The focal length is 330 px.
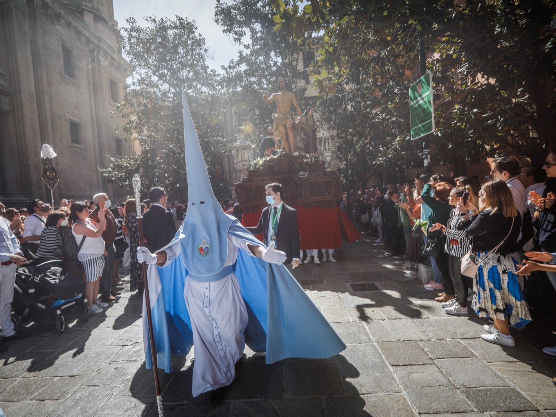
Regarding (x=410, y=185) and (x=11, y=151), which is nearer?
(x=410, y=185)

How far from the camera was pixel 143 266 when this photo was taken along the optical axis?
8.49 ft

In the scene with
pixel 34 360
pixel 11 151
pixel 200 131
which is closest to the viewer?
pixel 34 360

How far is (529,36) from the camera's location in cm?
472

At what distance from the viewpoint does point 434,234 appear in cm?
492

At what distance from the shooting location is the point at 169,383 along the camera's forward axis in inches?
127

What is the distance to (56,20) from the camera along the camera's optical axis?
17960 mm

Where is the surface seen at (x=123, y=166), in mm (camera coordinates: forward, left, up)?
(19343, 9235, 2493)

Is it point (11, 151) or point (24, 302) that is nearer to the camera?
point (24, 302)

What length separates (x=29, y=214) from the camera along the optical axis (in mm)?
7301

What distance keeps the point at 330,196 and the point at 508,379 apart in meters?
6.59

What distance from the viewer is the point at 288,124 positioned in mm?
11419

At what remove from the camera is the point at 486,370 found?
3075 millimetres

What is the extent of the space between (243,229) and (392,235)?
6532 millimetres

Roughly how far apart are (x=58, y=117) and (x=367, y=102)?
53.2 ft

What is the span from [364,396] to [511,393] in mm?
1200

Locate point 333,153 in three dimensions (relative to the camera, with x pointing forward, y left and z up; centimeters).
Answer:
(1661, -280, 282)

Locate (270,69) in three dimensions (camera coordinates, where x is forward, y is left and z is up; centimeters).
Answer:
(2238, 55, 956)

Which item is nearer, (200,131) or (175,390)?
(175,390)

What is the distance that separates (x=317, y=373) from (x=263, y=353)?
76cm

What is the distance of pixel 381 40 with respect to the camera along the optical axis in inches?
263

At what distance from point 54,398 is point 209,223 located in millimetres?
2210

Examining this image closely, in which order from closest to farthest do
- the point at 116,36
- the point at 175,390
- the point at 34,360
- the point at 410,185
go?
the point at 175,390, the point at 34,360, the point at 410,185, the point at 116,36
